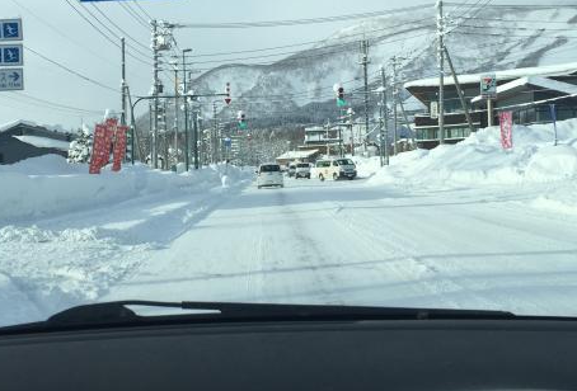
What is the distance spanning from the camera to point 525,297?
7.74 m

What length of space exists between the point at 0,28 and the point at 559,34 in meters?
48.0

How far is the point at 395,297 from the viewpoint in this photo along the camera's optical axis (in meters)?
8.00

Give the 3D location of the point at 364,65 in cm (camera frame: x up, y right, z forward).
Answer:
(1171, 678, 7000)

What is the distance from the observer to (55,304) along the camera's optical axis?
336 inches

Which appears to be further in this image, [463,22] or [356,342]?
[463,22]

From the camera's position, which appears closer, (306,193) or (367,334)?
(367,334)

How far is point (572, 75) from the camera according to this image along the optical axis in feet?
243

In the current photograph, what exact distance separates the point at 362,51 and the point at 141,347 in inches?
2706

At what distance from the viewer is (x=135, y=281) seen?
10.1 meters

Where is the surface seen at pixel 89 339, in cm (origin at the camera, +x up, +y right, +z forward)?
(-57, -80, 315)

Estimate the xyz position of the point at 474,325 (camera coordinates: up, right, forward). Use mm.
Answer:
(-527, 756, 3249)

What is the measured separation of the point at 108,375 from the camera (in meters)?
2.67

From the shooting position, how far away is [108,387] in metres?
2.55

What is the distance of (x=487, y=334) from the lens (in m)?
3.09

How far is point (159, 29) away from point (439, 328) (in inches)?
1993

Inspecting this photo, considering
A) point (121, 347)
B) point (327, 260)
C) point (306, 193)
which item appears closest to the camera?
point (121, 347)

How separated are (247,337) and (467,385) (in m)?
0.93

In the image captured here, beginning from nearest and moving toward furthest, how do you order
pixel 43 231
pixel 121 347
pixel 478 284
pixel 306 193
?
1. pixel 121 347
2. pixel 478 284
3. pixel 43 231
4. pixel 306 193

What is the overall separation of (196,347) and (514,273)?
7019mm

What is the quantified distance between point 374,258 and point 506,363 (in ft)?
27.9

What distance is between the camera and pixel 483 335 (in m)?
3.08

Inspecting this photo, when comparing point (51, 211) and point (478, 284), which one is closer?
point (478, 284)
